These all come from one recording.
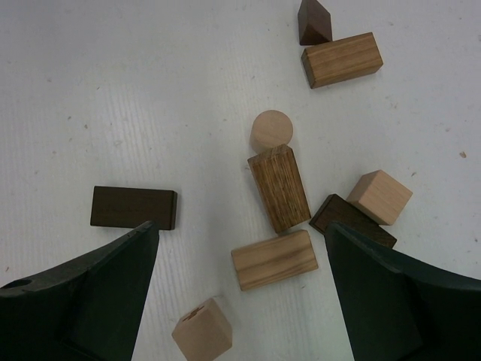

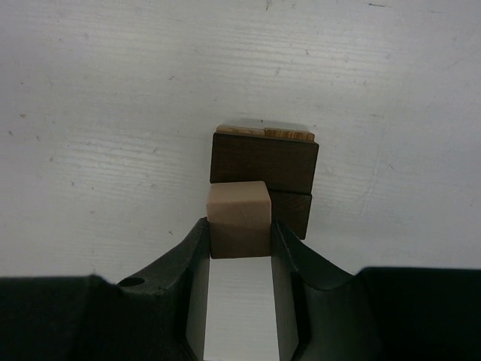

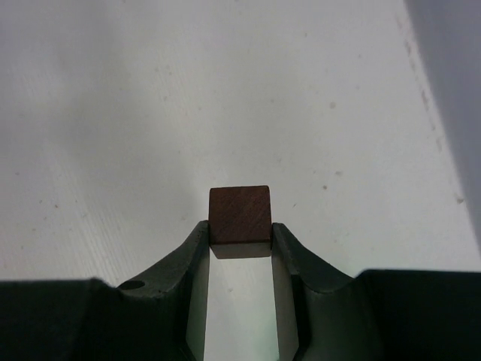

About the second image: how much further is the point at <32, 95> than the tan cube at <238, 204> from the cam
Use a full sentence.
From the viewpoint, the point at <32, 95> is farther than the tan cube at <238, 204> by approximately 0.041 m.

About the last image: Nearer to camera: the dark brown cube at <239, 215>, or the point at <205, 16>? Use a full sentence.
Of the two, the dark brown cube at <239, 215> and the point at <205, 16>, the one nearest the camera is the dark brown cube at <239, 215>.

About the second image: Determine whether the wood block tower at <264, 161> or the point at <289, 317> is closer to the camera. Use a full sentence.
The wood block tower at <264, 161> and the point at <289, 317> differ in depth, and the closer of them is the point at <289, 317>.

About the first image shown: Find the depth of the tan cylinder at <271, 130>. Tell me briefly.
The tan cylinder at <271, 130> sits 0.212 m from the camera.

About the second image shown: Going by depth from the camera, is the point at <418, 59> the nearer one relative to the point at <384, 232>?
Yes.

